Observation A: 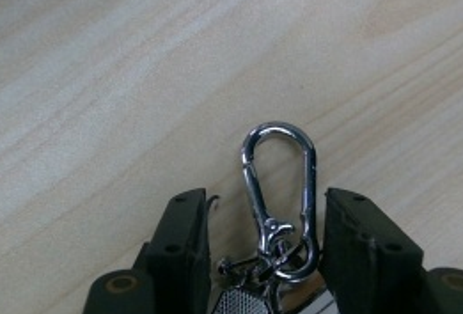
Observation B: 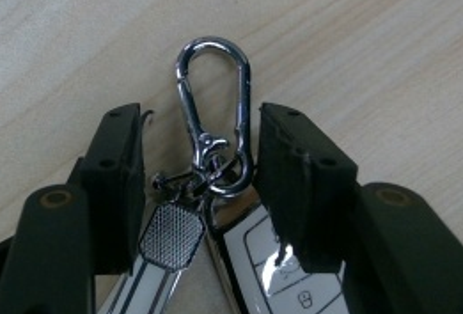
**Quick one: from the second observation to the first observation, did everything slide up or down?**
down

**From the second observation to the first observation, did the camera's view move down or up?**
up

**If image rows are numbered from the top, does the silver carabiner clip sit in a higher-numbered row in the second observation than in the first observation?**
no

